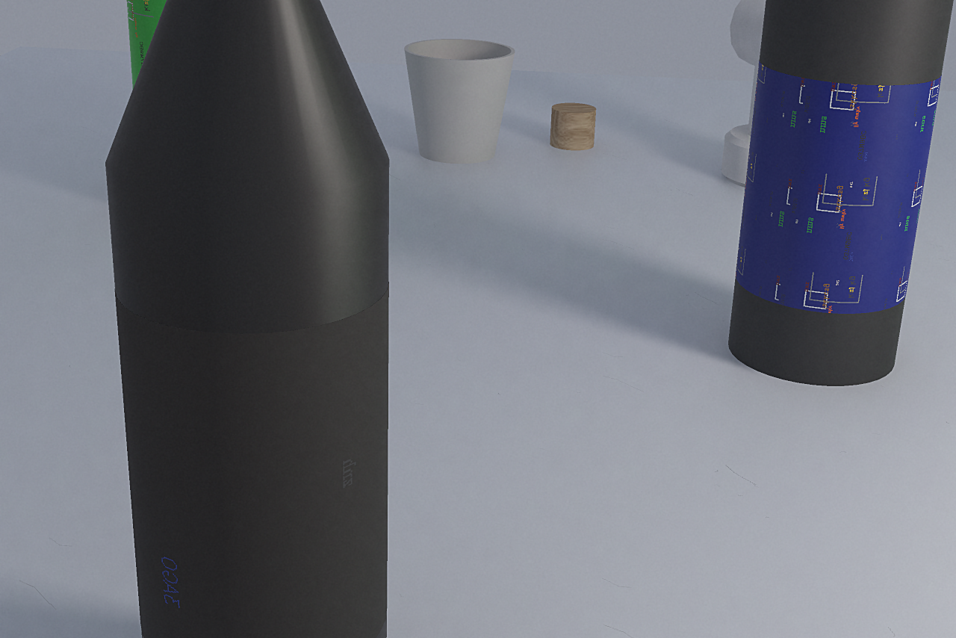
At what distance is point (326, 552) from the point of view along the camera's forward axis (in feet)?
1.238

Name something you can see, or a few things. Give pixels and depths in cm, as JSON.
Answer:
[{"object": "cylinder", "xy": [573, 126], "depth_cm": 108.9}]

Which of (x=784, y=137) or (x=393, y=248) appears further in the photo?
(x=393, y=248)

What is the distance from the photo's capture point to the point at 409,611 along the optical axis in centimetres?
49.1

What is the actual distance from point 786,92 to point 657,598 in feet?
0.884

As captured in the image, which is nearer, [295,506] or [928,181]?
[295,506]

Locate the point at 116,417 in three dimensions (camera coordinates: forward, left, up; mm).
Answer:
(628, 169, -46)

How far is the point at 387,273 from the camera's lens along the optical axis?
37.5cm

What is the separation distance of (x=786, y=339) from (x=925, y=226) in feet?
1.008

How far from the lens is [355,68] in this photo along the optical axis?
1.368 metres

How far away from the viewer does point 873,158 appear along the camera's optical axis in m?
0.640

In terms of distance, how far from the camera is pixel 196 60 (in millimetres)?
332

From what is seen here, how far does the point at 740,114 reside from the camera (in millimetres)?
1231

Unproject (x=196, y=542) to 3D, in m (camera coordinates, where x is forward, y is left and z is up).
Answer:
(0.370, 0.078, -0.062)

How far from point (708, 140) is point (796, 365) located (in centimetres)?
49.1

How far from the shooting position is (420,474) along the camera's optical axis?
1.922 ft

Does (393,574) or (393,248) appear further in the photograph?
(393,248)

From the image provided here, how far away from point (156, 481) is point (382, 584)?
7.9 cm
